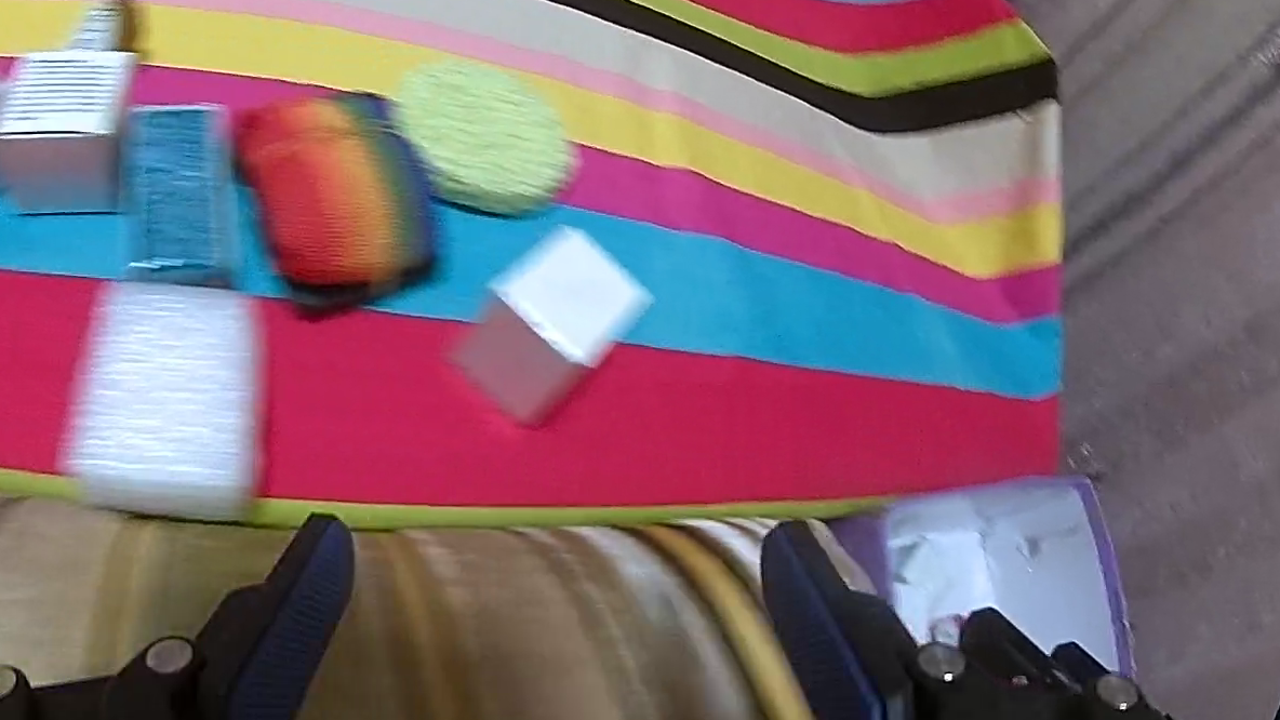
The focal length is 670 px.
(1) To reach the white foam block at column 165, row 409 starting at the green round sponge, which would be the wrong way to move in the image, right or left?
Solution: right
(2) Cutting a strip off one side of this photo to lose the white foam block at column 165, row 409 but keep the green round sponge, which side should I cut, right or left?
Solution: left
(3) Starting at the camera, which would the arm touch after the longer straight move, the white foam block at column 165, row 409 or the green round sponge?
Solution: the green round sponge
